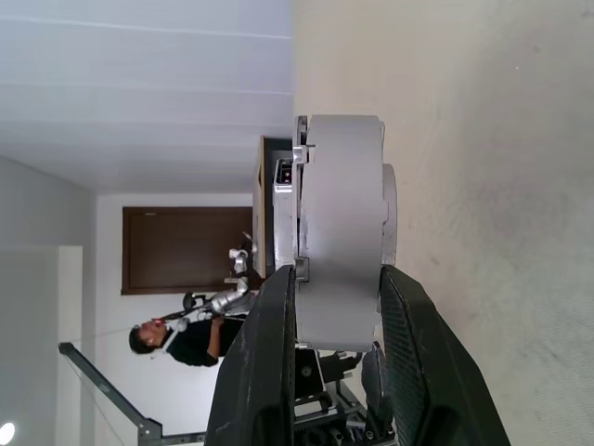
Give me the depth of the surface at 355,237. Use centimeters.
about 9.4 centimeters

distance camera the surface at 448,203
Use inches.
about 8.1 inches

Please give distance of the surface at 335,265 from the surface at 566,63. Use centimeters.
about 11.6 centimeters

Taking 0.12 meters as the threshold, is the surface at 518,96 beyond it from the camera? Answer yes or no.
yes

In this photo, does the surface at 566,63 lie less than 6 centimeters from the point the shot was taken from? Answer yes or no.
no

